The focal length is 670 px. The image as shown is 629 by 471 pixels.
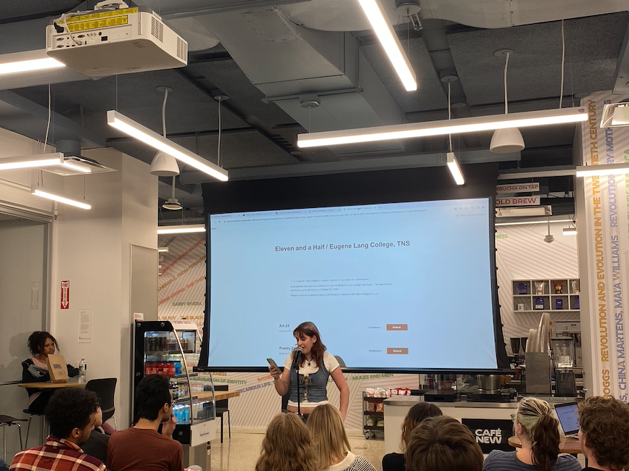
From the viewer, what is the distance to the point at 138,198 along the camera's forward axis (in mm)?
8054

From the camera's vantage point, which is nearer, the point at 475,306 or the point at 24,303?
the point at 475,306

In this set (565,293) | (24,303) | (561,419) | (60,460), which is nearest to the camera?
(60,460)

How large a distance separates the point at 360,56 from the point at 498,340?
2740 millimetres

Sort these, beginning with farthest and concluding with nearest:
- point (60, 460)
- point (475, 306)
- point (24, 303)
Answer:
point (24, 303) → point (475, 306) → point (60, 460)

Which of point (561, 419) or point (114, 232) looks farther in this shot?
point (114, 232)

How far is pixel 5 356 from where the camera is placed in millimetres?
7110

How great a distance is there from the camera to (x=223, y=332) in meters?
6.63

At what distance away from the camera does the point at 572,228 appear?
10.9 m

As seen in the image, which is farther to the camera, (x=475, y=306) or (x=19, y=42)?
(x=475, y=306)

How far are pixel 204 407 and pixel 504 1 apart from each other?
4813 millimetres

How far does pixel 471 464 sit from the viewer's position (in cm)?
211

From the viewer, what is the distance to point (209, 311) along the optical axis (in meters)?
6.71

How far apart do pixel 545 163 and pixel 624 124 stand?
430cm

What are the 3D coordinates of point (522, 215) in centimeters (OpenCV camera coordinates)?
(312, -30, 1014)

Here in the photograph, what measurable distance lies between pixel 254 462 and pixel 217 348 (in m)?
1.74

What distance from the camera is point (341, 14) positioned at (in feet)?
14.1

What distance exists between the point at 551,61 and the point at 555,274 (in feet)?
21.5

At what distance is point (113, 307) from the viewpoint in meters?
7.50

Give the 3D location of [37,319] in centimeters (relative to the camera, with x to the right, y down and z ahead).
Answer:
(-315, 95, 747)

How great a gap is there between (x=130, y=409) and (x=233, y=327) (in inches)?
74.8

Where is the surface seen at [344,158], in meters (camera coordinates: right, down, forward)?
(0.35, -0.90, 7.82)

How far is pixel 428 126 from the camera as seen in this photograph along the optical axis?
4.90 meters
